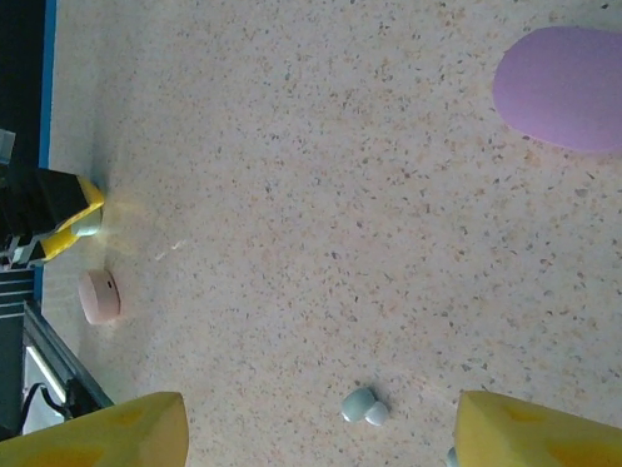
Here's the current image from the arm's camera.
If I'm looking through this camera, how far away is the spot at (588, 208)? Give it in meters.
0.191
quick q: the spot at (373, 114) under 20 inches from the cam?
yep
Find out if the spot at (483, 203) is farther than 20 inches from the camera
nope
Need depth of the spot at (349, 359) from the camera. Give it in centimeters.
28.3
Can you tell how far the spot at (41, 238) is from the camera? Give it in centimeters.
47.6
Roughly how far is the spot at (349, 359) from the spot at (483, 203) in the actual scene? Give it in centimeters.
12.0
